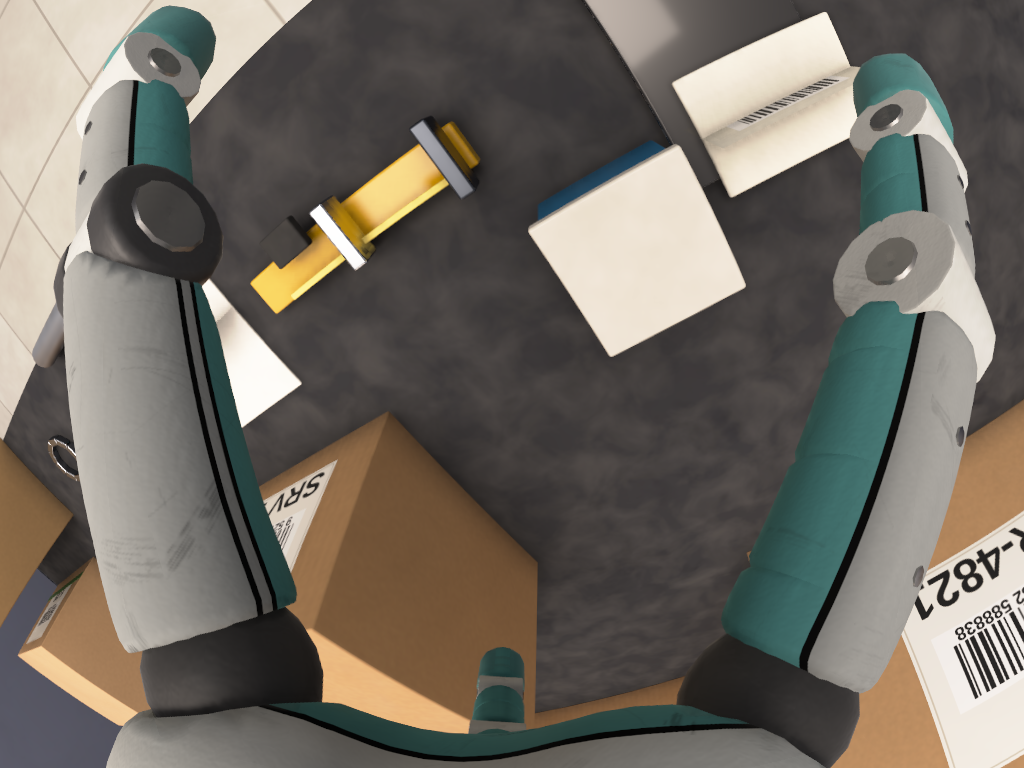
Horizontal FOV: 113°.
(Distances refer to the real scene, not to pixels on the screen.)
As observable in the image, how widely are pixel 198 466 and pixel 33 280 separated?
6.267 ft

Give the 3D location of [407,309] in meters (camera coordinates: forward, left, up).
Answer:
(0.395, 0.081, 0.058)

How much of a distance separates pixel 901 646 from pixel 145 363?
1.848 ft

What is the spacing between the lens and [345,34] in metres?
0.281

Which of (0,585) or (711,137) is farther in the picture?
(0,585)

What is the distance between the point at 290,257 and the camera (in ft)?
1.100

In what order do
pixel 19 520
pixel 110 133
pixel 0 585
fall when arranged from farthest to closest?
pixel 19 520 → pixel 0 585 → pixel 110 133

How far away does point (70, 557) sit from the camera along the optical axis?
0.688 meters

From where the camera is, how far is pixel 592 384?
42.6 centimetres

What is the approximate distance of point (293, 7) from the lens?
0.806 meters

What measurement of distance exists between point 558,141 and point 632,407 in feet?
0.747

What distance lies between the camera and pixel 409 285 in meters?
0.384

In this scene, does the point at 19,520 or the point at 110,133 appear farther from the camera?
the point at 19,520

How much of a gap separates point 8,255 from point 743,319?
200.5cm

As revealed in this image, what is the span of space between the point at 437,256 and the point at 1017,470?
62.9cm

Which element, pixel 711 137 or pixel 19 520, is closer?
pixel 711 137

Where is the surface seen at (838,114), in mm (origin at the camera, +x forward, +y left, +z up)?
(279, -227, 187)

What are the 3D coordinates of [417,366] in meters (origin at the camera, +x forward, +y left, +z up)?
(0.424, 0.078, 0.014)

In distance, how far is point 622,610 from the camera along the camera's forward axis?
0.615m

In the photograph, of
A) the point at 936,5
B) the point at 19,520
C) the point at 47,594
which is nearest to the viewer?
the point at 936,5

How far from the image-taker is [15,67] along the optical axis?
77.8 cm

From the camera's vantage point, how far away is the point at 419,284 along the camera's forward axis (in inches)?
15.09

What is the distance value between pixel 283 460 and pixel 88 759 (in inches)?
69.64
